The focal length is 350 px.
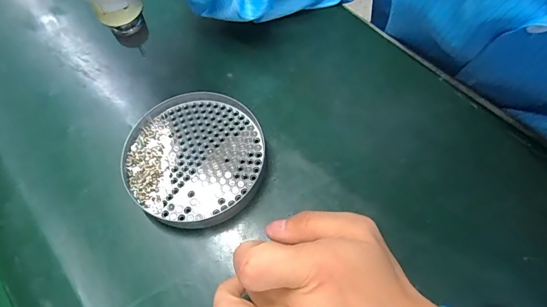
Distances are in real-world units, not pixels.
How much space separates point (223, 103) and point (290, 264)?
17.7cm

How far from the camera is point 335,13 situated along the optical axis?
1.200 feet

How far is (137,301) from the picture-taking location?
0.805 feet

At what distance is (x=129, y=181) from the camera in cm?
27.5

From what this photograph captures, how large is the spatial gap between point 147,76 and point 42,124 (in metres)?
0.107

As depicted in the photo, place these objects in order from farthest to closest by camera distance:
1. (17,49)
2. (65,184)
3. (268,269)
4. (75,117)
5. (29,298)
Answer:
1. (17,49)
2. (75,117)
3. (65,184)
4. (29,298)
5. (268,269)

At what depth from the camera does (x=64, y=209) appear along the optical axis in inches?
10.97

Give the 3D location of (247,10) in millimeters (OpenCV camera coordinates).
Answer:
(-23, -126, 310)

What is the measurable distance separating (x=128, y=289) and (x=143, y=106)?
16.0 cm

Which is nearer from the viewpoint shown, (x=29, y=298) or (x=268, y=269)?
(x=268, y=269)

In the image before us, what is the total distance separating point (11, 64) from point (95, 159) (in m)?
0.162

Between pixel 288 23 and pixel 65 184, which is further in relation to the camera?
pixel 288 23

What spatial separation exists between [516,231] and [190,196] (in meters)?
0.241

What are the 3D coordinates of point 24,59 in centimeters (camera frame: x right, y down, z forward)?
(-26.1, -9.9, 36.0)

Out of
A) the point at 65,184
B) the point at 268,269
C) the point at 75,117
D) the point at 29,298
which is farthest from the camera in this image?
the point at 75,117

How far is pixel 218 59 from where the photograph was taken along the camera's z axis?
1.131ft

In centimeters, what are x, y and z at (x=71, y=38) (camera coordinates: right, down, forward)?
(-21.9, -12.5, 37.4)

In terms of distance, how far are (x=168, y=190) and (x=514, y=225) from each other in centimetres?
25.9

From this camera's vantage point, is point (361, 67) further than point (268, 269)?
Yes

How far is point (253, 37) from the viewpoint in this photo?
36.0cm

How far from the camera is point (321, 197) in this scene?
27.5 cm

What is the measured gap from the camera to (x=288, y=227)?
0.685 ft

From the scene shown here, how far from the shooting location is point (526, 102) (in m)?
0.274
